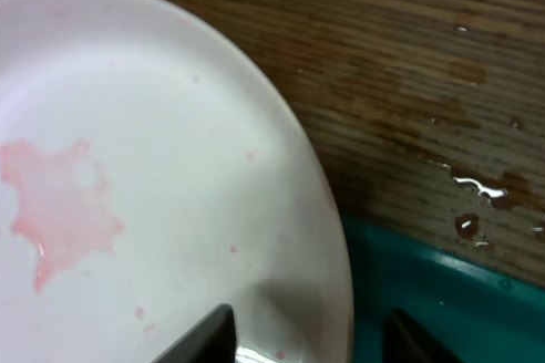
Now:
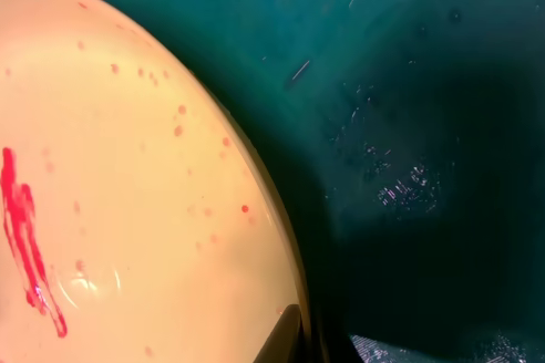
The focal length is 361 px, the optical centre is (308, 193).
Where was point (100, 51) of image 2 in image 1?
[107, 280]
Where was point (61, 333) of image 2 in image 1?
out of view
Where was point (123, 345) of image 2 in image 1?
out of view
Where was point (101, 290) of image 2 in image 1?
out of view
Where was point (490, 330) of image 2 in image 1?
out of view
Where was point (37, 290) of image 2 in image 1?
out of view
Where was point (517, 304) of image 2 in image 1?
out of view
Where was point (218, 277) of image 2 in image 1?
out of view
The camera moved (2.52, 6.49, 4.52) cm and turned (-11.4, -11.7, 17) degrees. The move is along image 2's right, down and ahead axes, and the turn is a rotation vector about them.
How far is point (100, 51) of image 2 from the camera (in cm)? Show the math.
In image 1: (107, 280)
Lens distortion: small
Corrected for the turn = (107, 280) rotated by (11.4, 11.7, -17) degrees = (219, 242)
Parallax in y = 242 − 51 = 191 px
Pixels from centre = 242 − 193 = 49 px
Depth = (focal length × move down − pixels from centre × move ahead) ÷ parallax = (361 × 6.49 − 49 × 4.52) ÷ 191 = (2342.89 − 221.48) ÷ 191 = 2121.41 ÷ 191 = 11.1 cm
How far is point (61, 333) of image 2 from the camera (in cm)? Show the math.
In image 1: out of view, so can't triangulate
Estimated depth ≈ 13.7 cm
